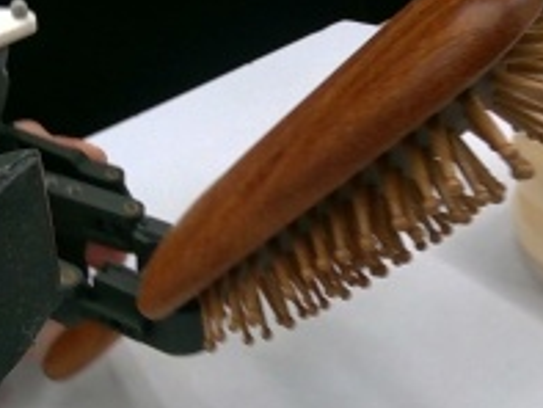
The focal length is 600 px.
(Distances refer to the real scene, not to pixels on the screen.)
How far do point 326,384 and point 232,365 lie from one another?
47 millimetres

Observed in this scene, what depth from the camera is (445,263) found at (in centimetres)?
30.1

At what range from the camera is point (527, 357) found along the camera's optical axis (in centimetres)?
24.6

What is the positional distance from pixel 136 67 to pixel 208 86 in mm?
767

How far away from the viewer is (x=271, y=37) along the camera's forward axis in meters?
1.369

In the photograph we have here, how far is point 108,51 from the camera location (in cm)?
122.6

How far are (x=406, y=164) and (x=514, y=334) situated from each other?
16.2 centimetres

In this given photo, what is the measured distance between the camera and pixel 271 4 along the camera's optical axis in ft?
4.367

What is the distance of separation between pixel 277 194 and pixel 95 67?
1.194 m

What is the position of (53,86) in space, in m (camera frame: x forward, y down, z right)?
(1.213, -0.236, -0.435)

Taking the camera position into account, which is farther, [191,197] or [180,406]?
[191,197]

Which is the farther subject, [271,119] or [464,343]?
[271,119]

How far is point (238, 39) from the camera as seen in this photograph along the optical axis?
1.336m

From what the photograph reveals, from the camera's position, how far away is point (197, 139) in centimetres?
47.6

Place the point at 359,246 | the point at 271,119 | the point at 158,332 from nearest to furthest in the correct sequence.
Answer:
1. the point at 359,246
2. the point at 158,332
3. the point at 271,119

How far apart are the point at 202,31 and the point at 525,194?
3.665ft

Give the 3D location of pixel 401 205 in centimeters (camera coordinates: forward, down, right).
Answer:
(12.8, 0.0, 2.8)

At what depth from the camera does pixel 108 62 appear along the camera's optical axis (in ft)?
4.060

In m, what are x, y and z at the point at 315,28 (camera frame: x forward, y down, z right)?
(1.410, -0.418, 0.106)

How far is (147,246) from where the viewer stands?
21.5 cm

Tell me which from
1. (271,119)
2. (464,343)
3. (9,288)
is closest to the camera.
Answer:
(9,288)

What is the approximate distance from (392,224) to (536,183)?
0.151 meters

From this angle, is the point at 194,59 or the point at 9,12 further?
the point at 194,59
